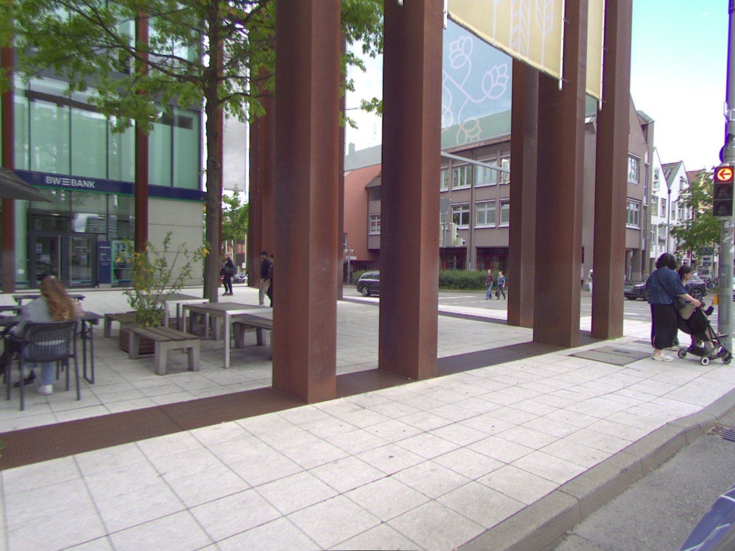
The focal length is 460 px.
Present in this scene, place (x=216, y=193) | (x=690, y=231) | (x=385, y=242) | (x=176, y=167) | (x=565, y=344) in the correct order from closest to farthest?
(x=385, y=242) → (x=565, y=344) → (x=216, y=193) → (x=176, y=167) → (x=690, y=231)

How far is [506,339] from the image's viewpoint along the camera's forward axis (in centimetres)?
869

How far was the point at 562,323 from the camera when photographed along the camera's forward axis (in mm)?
8367

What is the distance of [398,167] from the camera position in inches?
232

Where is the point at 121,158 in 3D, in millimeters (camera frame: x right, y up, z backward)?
(-10982, 5040, -20368)

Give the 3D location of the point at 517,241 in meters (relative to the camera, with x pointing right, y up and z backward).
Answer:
(3.57, 0.78, -10.82)

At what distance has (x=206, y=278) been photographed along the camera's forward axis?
10.6 metres

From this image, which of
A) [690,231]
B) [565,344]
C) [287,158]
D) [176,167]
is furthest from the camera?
[690,231]

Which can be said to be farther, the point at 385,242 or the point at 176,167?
the point at 176,167

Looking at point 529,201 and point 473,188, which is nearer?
point 529,201

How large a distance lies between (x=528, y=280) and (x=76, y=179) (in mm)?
18277

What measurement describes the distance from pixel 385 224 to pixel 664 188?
203 feet

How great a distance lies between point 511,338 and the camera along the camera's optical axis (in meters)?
8.83

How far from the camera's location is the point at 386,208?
19.8 ft

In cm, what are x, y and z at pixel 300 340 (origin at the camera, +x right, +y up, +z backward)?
(-124, -116, -846)

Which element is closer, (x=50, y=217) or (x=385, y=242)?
(x=385, y=242)

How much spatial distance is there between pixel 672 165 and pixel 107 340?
72450 mm

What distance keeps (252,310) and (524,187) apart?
7248mm

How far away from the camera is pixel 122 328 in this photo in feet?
24.5

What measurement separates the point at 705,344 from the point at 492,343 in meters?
3.35

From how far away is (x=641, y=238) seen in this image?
38236 mm

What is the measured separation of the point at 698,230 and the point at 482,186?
55.4 feet

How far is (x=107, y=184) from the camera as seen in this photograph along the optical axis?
1966 cm
